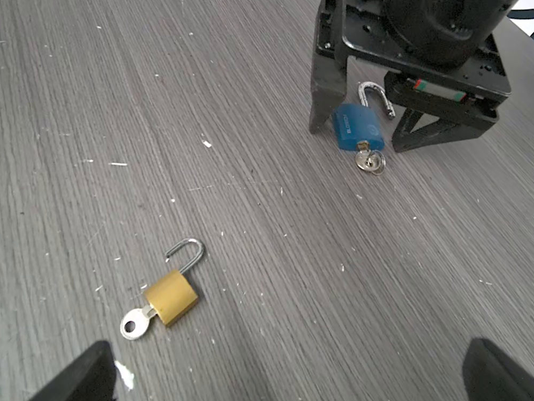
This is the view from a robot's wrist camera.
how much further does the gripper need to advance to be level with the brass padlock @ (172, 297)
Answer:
Looking down the gripper's axis, the fingertips are behind the brass padlock @ (172, 297) by 2.9 in.
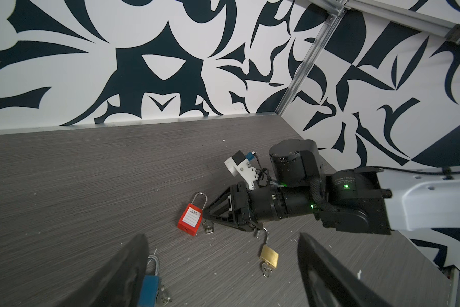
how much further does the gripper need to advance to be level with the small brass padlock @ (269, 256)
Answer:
Looking down the gripper's axis, the fingertips are behind the small brass padlock @ (269, 256) by 6.1 in.
